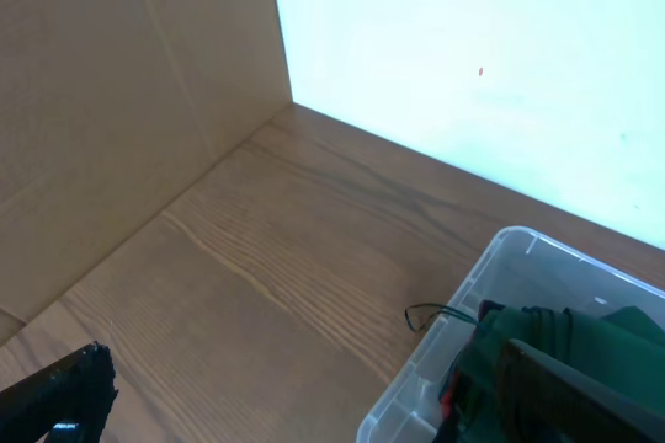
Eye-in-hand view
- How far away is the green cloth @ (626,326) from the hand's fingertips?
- 0.362 meters
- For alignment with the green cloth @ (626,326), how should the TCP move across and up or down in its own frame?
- 0.274 meters right, 0.149 meters down
